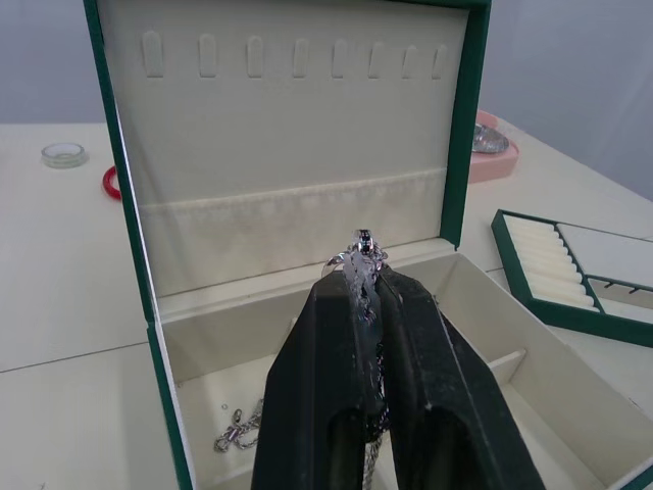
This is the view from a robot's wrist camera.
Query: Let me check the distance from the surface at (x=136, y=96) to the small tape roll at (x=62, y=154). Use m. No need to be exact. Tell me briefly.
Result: Approximately 0.33 metres.
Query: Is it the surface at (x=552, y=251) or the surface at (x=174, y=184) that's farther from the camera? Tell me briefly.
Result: Probably the surface at (x=552, y=251).
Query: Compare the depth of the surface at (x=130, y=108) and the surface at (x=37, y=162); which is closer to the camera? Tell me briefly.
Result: Should be the surface at (x=130, y=108).
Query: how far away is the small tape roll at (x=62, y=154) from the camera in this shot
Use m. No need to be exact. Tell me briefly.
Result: It's about 0.45 metres away.
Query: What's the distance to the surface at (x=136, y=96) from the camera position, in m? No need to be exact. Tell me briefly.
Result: Roughly 0.19 metres.
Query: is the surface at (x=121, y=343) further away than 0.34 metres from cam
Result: No
